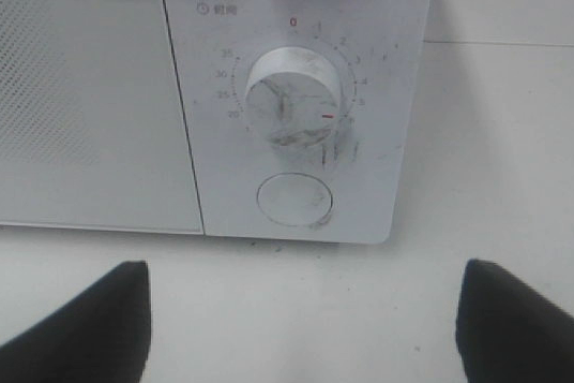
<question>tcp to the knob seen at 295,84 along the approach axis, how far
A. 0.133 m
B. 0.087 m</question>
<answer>B</answer>
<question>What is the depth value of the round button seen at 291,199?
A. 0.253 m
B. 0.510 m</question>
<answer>A</answer>
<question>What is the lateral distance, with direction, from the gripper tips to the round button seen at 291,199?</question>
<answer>0.004 m left</answer>
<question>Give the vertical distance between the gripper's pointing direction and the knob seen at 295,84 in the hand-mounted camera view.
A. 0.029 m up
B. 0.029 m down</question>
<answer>A</answer>
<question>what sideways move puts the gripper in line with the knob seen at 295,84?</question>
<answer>0.002 m left</answer>
